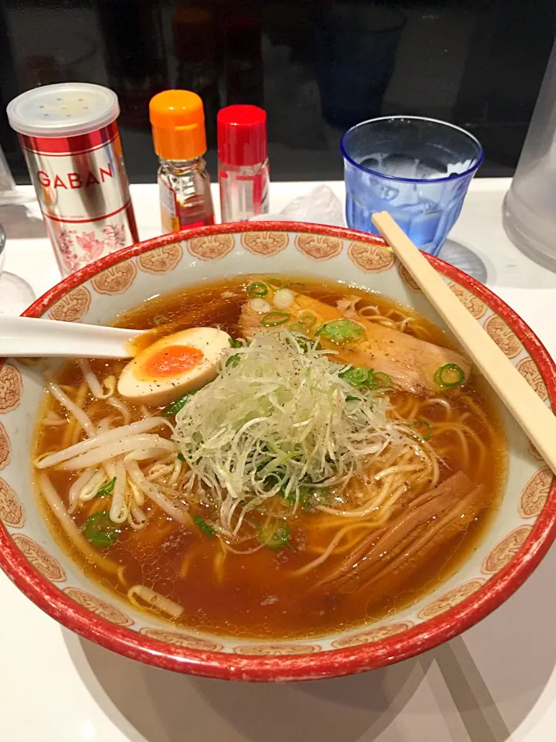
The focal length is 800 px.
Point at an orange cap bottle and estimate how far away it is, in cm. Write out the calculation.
Location: (181, 160)
Edges: (174, 90), (188, 226)
Size in the image = √((188 − 174)² + (226 − 90)²) = 137 px
Actual size ≈ 8.0 cm
Distance from the camera = focal length × actual size / size in the image = 800 × 8.0 / 137 = 46.7 cm
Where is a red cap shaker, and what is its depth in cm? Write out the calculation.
Location: (242, 162)
Edges: (242, 105), (243, 219)
Size in the image = √((243 − 242)² + (219 − 105)²) = 114 px
Actual size ≈ 7.1 cm
Distance from the camera = focal length × actual size / size in the image = 800 × 7.1 / 114 = 49.8 cm
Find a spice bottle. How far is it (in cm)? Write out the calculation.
Location: (76, 169)
Edges: (56, 84), (98, 257)
Size in the image = √((98 − 56)² + (257 − 84)²) = 178 px
Actual size ≈ 10.1 cm
Distance from the camera = focal length × actual size / size in the image = 800 × 10.1 / 178 = 45.4 cm
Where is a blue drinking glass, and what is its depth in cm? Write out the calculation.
Location: (409, 175)
Edges: (344, 165), (469, 182)
Size in the image = √((469 − 344)² + (182 − 165)²) = 126 px
Actual size ≈ 8.2 cm
Distance from the camera = focal length × actual size / size in the image = 800 × 8.2 / 126 = 52.1 cm
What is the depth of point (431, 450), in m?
0.398
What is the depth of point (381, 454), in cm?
39.2
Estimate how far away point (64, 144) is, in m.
0.433
